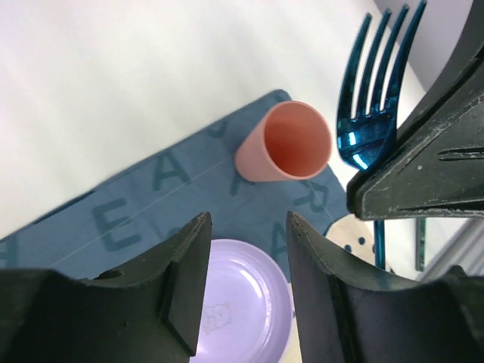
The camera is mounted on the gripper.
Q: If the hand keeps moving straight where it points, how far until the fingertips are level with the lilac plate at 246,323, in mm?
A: 28 millimetres ahead.
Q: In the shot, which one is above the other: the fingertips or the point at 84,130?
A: The point at 84,130 appears above the fingertips in the shot.
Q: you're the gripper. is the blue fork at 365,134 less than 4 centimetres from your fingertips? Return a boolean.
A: False
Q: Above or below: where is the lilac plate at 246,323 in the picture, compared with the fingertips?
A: The lilac plate at 246,323 appears below the fingertips in the picture.
